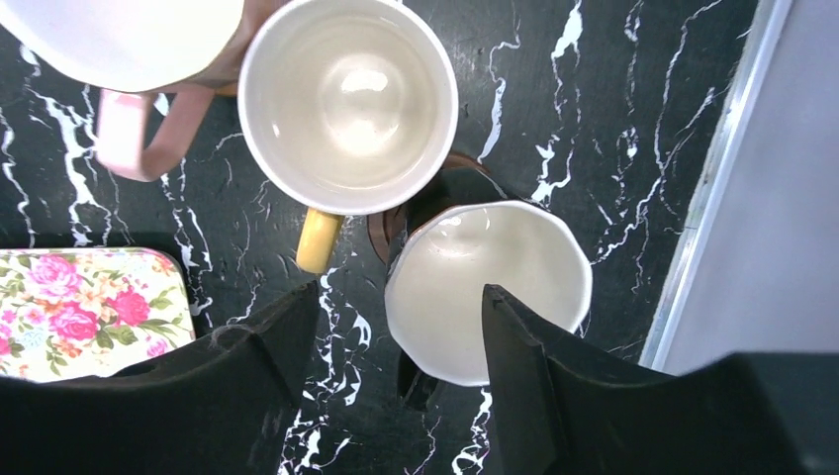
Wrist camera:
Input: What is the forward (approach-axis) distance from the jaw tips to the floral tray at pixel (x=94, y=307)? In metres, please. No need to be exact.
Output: around 0.07 metres
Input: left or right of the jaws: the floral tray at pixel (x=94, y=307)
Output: left
